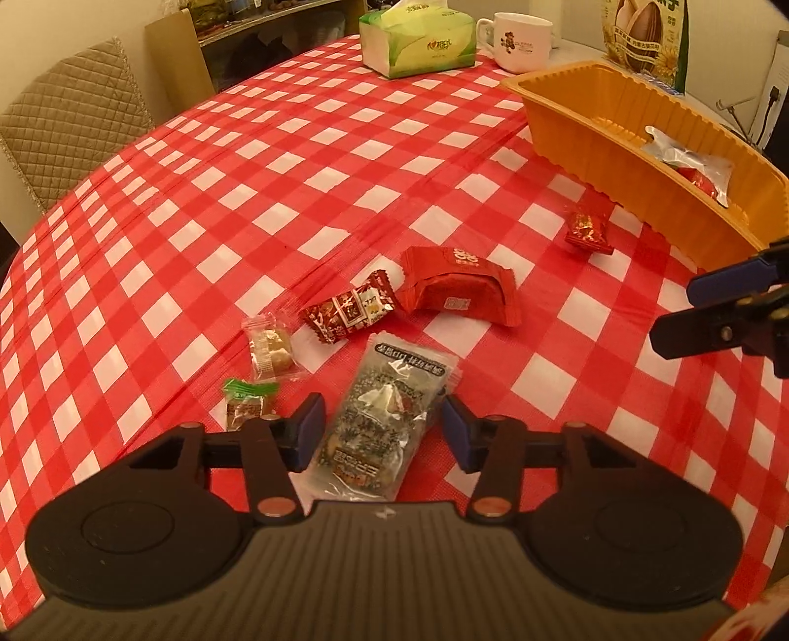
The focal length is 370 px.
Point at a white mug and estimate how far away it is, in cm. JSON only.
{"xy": [516, 38], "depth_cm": 36.2}
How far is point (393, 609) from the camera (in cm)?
3.8
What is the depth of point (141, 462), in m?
0.067
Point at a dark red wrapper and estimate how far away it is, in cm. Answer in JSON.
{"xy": [587, 230], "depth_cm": 20.9}
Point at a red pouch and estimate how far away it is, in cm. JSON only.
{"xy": [445, 279], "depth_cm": 18.3}
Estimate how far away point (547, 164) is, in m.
0.277
